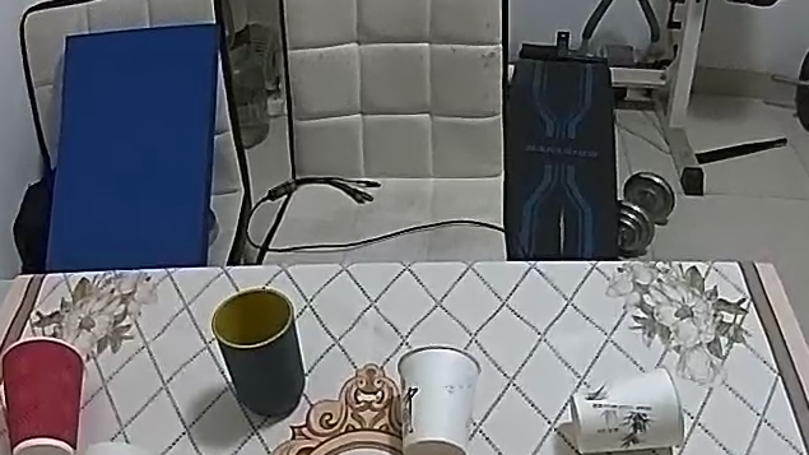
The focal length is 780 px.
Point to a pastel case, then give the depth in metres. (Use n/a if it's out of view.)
n/a
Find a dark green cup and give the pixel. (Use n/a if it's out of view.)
(257,352)
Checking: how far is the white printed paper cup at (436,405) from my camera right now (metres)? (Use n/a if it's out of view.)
approx. 0.656 meters
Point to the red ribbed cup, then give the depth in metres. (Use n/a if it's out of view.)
(41,403), 0.633 meters
